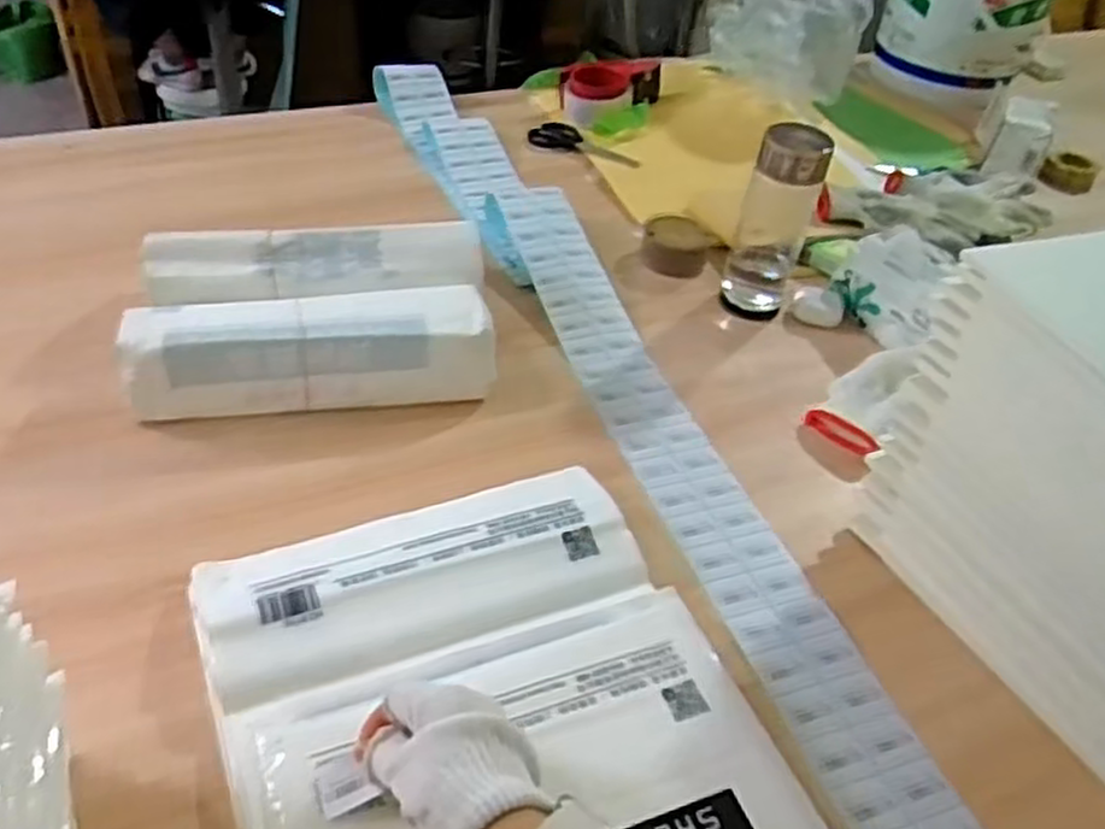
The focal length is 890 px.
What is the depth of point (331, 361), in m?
0.72
